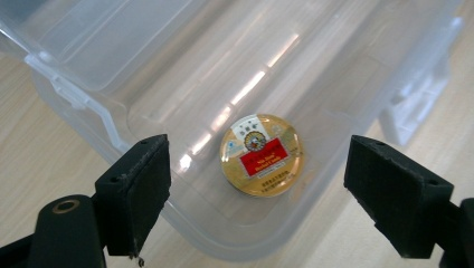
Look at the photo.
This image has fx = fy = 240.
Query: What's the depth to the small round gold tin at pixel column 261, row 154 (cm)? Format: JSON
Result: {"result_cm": 19.9}
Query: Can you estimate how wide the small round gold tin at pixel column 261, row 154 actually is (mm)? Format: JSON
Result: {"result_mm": 68}
